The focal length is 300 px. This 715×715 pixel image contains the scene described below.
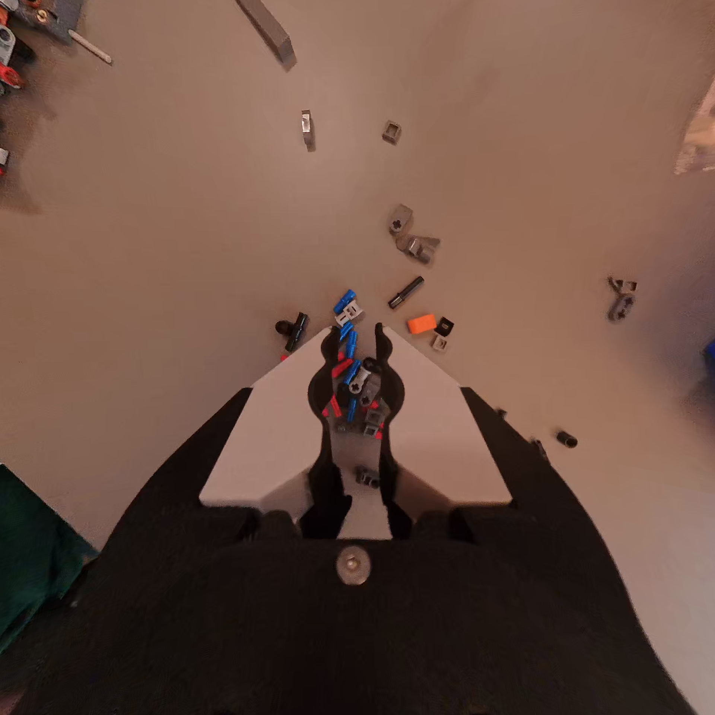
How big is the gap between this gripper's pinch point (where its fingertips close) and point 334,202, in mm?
77

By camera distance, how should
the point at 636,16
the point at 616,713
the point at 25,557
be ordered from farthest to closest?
the point at 25,557, the point at 636,16, the point at 616,713

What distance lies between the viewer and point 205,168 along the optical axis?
0.171m

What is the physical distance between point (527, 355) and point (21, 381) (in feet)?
1.046

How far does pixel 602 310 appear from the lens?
17.1 centimetres

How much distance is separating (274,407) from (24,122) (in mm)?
239

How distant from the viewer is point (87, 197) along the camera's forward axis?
176 mm

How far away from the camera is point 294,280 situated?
0.178 m

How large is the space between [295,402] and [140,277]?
159mm

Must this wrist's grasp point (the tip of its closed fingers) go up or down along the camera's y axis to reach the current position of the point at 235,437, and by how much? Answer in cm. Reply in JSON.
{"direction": "down", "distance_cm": 3.5}

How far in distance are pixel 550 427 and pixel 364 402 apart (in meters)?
0.114

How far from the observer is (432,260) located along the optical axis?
17.2cm

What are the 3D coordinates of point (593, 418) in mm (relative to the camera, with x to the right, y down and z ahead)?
(142, 36, 180)

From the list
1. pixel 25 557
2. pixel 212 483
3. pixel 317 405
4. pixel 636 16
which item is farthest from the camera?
pixel 25 557

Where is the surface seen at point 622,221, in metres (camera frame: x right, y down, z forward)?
(0.145, -0.075, 0.164)

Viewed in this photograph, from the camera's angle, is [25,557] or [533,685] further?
[25,557]

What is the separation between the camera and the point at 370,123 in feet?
0.536

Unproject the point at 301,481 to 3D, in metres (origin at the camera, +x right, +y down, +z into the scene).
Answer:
(-0.013, 0.028, 0.067)

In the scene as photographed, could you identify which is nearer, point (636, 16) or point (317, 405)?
point (317, 405)

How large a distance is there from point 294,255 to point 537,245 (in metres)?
0.138

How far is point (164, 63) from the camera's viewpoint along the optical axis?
0.164 meters

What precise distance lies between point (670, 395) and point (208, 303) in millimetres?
279

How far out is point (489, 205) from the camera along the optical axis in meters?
0.166

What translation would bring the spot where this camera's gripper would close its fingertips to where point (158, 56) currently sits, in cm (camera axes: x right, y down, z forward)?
(-10.9, -14.9, 1.1)

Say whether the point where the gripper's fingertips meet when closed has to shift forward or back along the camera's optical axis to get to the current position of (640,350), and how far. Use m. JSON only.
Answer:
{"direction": "forward", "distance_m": 0.021}

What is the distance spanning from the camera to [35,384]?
0.637ft

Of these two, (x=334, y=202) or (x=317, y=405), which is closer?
(x=317, y=405)
